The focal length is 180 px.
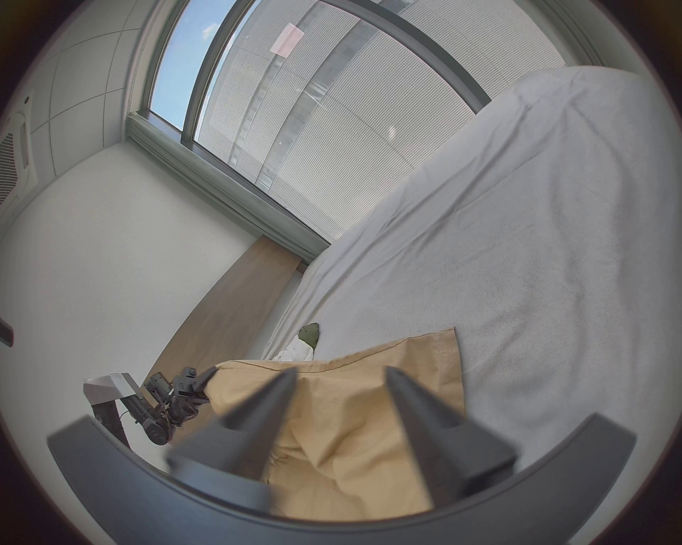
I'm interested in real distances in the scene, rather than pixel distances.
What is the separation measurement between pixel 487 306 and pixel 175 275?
1.438 meters

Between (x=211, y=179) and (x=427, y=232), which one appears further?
(x=211, y=179)

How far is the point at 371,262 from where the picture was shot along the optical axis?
54.8 cm

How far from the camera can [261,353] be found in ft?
3.280

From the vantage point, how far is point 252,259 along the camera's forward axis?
49.92 inches

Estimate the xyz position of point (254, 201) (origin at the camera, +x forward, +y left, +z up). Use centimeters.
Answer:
(121.4, 62.1, 52.5)

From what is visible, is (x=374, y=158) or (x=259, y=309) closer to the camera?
(x=374, y=158)

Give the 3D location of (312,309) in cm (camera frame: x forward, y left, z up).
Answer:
(73.1, 11.3, -14.5)

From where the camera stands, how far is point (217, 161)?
1.210 metres

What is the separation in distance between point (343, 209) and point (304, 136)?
0.563m

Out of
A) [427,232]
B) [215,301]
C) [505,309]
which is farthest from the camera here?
[215,301]

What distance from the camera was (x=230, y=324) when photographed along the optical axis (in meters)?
0.965

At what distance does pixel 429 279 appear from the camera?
302 millimetres

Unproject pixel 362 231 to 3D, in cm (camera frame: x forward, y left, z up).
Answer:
(86.6, -10.7, 20.0)

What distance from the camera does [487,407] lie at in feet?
0.387

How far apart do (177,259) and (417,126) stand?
1.683 meters

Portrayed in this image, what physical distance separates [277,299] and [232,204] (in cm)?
80.9

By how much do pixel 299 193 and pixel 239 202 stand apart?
454 millimetres

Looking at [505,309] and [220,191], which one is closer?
[505,309]

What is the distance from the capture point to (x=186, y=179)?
1.140m

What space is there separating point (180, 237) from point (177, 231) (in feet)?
0.214

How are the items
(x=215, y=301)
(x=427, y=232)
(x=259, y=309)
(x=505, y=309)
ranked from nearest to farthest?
(x=505, y=309)
(x=427, y=232)
(x=215, y=301)
(x=259, y=309)

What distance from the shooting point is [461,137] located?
55.3cm
